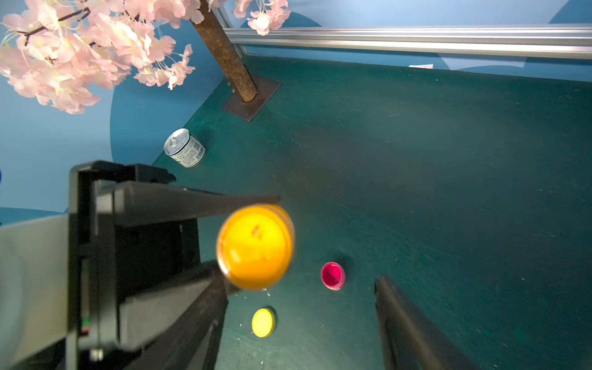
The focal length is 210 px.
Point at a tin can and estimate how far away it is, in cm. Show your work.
Position in the image: (188, 151)
Endpoints: (170, 135), (198, 163)
Span in pixels = √((198 - 170)² + (163 - 135)²) = 40 px
True span ≈ 10.1 cm
Distance = focal length · true span / span in pixels = 210 · 10.1 / 40 = 53.0 cm
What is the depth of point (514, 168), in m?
0.316
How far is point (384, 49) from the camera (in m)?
0.485
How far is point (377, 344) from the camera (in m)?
0.267
